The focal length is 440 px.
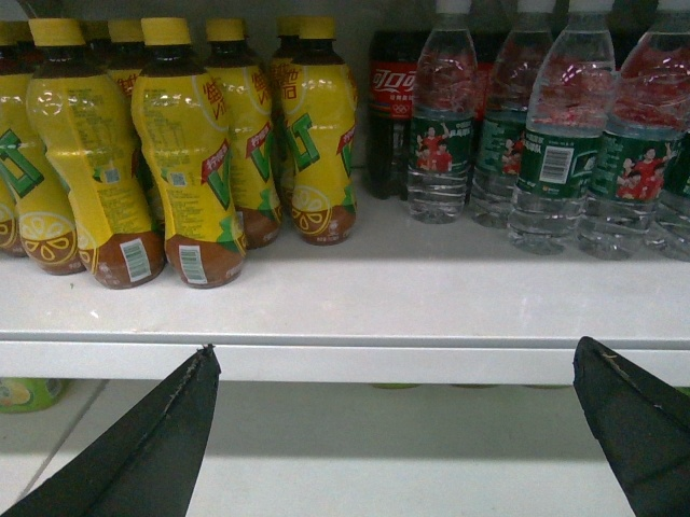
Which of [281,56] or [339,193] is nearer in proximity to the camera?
[281,56]

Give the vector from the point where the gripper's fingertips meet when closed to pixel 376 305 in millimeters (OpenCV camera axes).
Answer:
(10, 8, 256)

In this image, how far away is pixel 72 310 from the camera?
347 millimetres

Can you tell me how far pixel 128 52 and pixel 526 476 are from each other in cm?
58.4

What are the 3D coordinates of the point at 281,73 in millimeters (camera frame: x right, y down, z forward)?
(-61, -167, 369)

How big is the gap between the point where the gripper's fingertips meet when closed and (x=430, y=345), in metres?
0.232

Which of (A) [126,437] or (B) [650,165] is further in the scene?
(B) [650,165]

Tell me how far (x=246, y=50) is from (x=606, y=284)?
37.4cm

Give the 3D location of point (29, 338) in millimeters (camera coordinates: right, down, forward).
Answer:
(-247, 54, 328)

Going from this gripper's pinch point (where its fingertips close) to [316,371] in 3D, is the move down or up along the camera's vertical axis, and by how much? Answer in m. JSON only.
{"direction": "down", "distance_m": 0.054}

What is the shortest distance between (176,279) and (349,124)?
208 mm

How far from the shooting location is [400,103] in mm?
474

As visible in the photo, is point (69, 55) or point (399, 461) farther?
point (399, 461)

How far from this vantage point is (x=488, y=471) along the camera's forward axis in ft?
1.636

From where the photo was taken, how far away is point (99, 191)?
328 millimetres

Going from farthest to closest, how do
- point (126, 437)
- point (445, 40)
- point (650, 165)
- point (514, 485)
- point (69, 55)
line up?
point (514, 485)
point (445, 40)
point (650, 165)
point (69, 55)
point (126, 437)

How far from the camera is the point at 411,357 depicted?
319 millimetres

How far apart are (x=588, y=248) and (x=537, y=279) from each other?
79 mm

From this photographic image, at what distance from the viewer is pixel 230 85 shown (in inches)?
13.95

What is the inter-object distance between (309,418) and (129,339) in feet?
0.968

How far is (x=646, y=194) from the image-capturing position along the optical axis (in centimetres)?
37.6

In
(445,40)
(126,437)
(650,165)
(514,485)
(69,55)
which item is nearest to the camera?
(126,437)

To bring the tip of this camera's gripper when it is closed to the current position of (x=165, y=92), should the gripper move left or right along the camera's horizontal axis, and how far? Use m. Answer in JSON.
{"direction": "left", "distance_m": 0.136}

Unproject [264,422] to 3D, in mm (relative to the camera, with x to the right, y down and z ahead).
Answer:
(-114, 199, 556)

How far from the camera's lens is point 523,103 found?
0.408m

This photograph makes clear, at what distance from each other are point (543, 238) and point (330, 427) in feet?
1.121

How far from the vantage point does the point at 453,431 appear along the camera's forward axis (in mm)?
544
